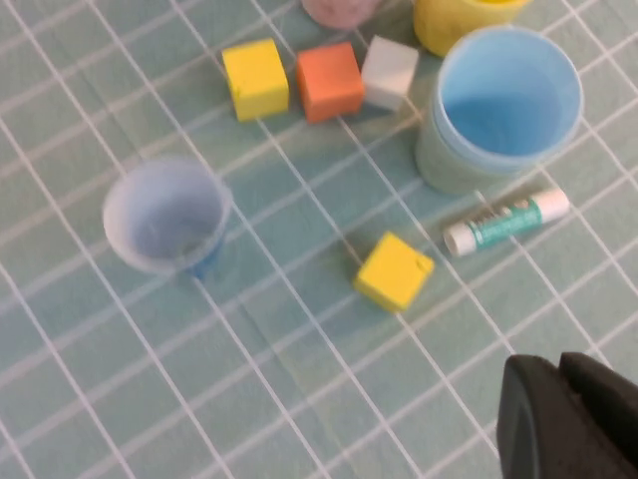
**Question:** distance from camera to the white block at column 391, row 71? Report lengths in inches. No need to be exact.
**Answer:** 16 inches

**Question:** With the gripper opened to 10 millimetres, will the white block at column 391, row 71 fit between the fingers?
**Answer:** Nope

